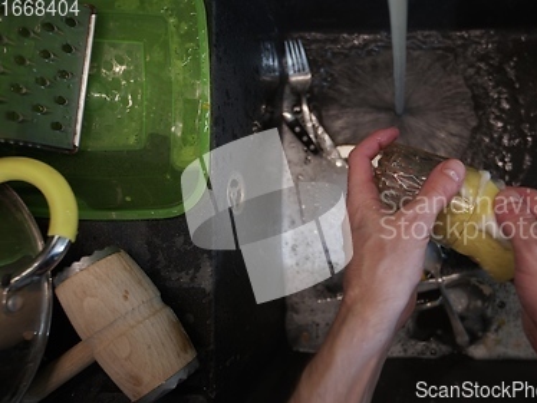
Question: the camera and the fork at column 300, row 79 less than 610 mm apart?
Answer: No.

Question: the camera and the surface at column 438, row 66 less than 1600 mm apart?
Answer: Yes.

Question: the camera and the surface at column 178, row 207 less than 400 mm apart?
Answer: No.

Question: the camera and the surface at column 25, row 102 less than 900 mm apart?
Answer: Yes.

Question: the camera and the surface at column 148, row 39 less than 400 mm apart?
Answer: No.

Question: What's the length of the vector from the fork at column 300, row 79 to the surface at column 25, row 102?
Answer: 31.1 cm.

